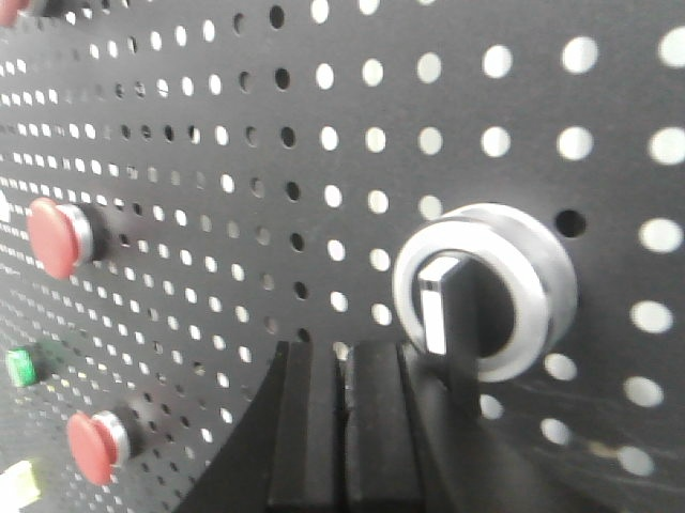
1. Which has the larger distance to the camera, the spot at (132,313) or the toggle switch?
The spot at (132,313).
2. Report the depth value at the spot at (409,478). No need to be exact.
Around 0.07 metres.
